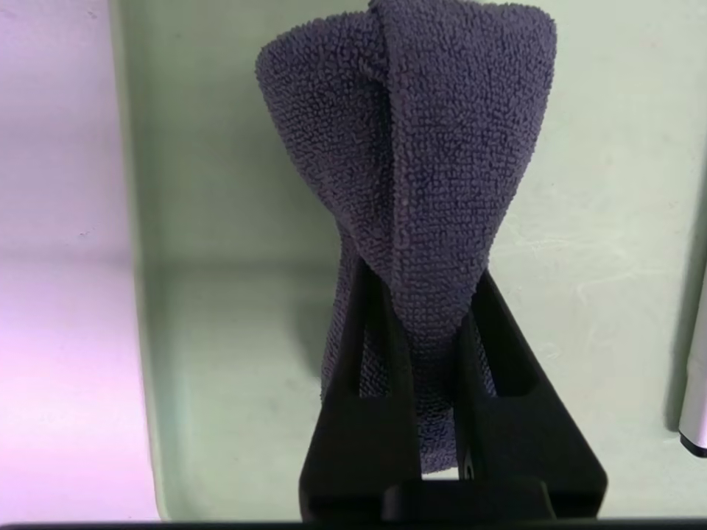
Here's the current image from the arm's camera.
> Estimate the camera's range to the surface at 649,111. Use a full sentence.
The surface at 649,111 lies at roughly 13.8 centimetres from the camera.
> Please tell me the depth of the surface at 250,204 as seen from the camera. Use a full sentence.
The image puts the surface at 250,204 at a depth of 14.5 centimetres.
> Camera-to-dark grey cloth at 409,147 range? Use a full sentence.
The estimated depth of the dark grey cloth at 409,147 from the camera is 8.7 centimetres.
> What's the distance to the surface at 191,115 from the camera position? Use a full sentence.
From the viewpoint of this photo, the surface at 191,115 is 13.7 centimetres away.
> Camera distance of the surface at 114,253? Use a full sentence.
The surface at 114,253 lies at roughly 15.0 centimetres from the camera.
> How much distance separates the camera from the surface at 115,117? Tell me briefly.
The depth of the surface at 115,117 is 13.8 centimetres.
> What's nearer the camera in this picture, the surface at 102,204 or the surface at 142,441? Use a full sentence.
For the surface at 102,204 versus the surface at 142,441, closer to the camera is the surface at 102,204.
